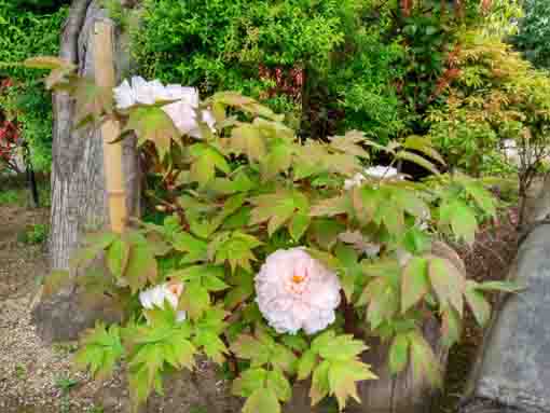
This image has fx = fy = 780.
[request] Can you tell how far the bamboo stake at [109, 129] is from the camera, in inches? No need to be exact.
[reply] ~76 in
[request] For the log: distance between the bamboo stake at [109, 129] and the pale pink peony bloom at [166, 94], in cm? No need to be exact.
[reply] ~56 cm
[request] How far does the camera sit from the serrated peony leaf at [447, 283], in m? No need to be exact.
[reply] ~1.39 m
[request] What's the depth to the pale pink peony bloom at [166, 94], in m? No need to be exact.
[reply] ~1.42 m
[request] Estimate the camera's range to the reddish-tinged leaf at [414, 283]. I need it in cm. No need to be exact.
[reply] ~140 cm
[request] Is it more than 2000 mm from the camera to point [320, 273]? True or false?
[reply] false
